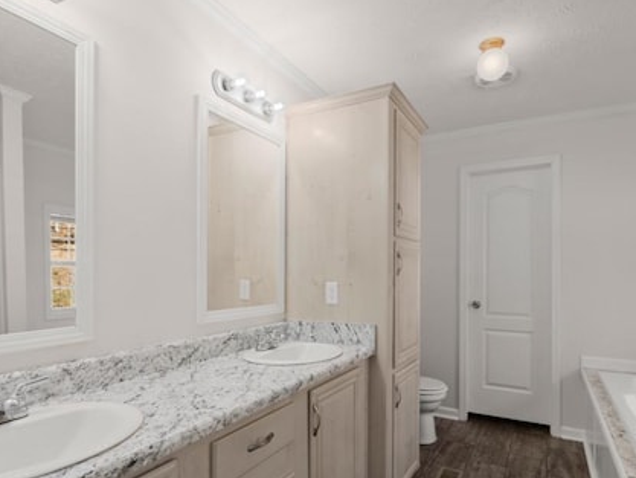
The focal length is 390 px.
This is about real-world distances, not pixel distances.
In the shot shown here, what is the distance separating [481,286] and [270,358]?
213 centimetres

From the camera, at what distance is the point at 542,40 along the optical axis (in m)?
2.12

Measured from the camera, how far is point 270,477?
125 centimetres

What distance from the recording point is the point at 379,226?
1.98m

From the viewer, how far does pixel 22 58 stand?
49.1 inches

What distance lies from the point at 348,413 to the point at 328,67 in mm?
1939

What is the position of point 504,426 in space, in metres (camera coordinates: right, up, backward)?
(1.50, -1.51, -2.98)

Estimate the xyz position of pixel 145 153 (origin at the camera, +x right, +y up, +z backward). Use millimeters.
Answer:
(-654, 318, -1554)

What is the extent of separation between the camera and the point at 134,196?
1498 mm

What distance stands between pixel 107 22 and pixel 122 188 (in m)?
0.57

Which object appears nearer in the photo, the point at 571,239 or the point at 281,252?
the point at 281,252

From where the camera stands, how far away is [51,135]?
4.20 ft

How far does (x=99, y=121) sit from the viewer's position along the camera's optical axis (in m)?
1.41

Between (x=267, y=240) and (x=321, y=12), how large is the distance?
1.13 m

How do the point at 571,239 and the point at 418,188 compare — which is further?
the point at 571,239

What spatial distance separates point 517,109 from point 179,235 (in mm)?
2611

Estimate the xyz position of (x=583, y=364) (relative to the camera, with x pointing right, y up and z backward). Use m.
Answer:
(1.95, -0.92, -2.73)

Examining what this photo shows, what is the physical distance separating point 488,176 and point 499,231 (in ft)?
1.55

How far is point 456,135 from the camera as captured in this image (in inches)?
134

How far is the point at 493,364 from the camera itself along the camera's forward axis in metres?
3.13

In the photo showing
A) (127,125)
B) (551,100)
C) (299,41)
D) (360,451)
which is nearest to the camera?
(127,125)

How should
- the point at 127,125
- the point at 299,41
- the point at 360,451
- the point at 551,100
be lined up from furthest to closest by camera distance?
the point at 551,100
the point at 299,41
the point at 360,451
the point at 127,125

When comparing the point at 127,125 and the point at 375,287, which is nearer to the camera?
the point at 127,125
